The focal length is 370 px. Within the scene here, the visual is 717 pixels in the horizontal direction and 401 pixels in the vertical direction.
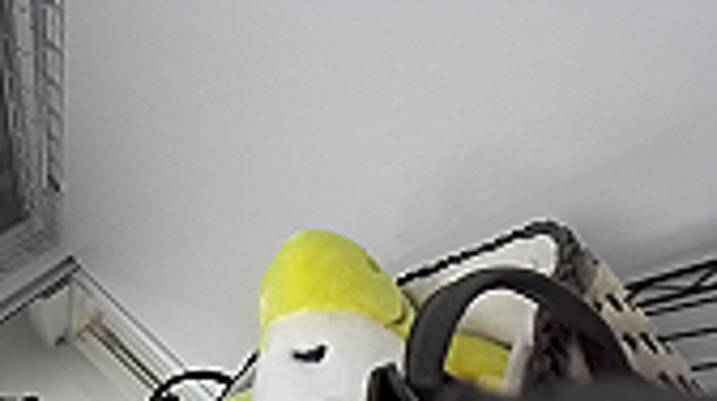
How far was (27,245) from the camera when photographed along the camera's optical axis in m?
1.281

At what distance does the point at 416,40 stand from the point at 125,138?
24.55 inches

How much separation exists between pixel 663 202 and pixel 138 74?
0.686 meters

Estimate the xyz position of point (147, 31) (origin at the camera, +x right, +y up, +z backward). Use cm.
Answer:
(-28.1, 24.1, -51.9)

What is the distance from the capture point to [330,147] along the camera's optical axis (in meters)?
0.466

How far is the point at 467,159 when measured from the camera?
14.93 inches

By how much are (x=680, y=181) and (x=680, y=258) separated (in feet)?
0.256

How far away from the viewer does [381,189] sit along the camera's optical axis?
465mm

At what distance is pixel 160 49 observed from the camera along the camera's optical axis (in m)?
0.527

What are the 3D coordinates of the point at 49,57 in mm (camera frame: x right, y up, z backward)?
(-566, 278, -700)

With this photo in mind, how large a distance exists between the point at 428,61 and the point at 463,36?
38 mm

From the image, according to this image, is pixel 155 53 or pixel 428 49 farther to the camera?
pixel 155 53

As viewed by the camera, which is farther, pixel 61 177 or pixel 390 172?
pixel 61 177

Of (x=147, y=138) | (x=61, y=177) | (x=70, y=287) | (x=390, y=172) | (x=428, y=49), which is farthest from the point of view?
(x=70, y=287)

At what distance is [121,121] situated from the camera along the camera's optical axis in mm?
691

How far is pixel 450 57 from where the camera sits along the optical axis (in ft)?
1.079

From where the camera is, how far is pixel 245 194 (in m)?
0.622

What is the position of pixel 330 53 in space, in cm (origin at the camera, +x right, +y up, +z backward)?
(-1.8, 15.8, -38.9)

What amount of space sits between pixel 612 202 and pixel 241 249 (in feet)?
1.992

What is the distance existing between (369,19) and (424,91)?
85mm

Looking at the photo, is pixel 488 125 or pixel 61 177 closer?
pixel 488 125

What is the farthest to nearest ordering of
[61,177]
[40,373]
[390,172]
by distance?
1. [40,373]
2. [61,177]
3. [390,172]

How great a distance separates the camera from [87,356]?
2.346 meters
